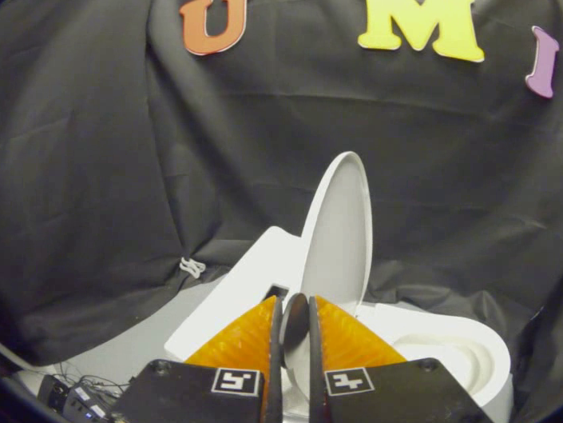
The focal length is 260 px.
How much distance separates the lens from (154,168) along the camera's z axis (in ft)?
3.493

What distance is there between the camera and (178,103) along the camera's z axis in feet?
3.332

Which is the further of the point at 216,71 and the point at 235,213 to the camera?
the point at 235,213

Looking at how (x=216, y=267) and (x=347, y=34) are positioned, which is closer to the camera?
(x=347, y=34)

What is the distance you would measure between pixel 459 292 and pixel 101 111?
187.0 cm

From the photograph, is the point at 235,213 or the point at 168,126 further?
the point at 235,213

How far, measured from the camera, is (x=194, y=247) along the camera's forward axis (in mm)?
1324

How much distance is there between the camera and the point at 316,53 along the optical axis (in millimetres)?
722

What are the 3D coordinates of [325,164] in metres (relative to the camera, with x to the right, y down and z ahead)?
(0.167, -0.206, 0.958)

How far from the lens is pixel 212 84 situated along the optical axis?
0.948m

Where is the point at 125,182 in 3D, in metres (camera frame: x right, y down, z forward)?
(-0.680, -0.133, 0.964)

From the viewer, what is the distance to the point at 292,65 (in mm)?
784

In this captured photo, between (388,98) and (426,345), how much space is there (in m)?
0.822

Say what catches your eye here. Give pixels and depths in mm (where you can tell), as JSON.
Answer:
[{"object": "toilet lid", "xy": [339, 227]}, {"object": "open toilet bowl", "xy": [459, 359], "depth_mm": 394}, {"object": "white toilet tank", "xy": [243, 283], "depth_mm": 407}, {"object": "pale floor", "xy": [140, 343], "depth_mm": 802}]

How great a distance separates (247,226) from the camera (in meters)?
1.296

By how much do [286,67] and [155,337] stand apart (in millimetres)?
1320

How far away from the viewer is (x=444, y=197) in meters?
0.824

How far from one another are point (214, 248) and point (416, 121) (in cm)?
115.9
